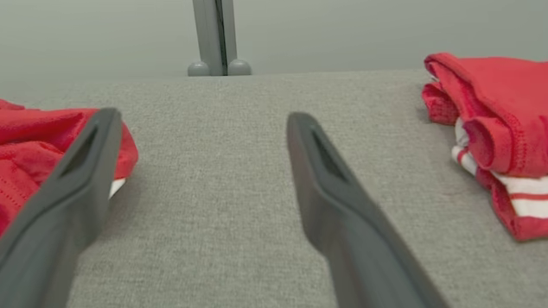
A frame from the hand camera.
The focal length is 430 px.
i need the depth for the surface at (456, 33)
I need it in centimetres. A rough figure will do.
About 66 centimeters from the camera.
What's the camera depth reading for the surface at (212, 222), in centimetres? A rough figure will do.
I'd say 25 centimeters.
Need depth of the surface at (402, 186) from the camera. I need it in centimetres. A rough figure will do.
The depth is 28 centimeters.
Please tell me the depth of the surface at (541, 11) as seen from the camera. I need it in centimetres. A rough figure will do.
Approximately 64 centimeters.
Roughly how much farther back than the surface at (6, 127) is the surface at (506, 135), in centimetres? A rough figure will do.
The surface at (506, 135) is farther by 5 centimeters.
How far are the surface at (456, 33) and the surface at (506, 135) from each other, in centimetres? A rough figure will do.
approx 47 centimeters
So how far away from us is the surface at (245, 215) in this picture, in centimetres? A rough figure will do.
About 25 centimeters from the camera.
